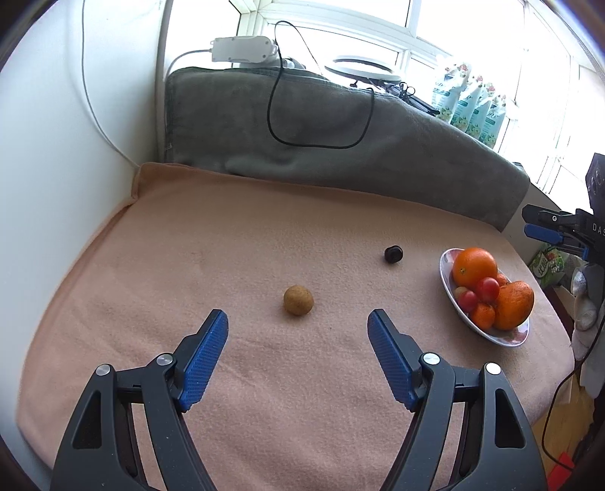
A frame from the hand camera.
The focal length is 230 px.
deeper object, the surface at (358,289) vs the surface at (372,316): The surface at (358,289).
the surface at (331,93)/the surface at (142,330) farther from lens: The surface at (331,93).
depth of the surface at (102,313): 16.1 centimetres.
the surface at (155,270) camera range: 21.7 centimetres.
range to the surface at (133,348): 14.9 centimetres.
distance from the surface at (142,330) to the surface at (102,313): 5.4 centimetres.
